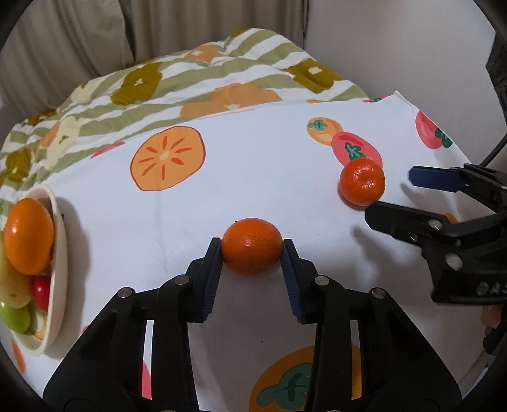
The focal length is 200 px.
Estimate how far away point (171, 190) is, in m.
0.16
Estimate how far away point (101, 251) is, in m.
0.13
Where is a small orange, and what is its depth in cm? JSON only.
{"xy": [252, 253], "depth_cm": 10.1}
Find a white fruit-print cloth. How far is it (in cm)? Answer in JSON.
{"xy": [253, 177], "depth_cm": 16.3}
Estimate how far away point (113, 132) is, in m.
0.49
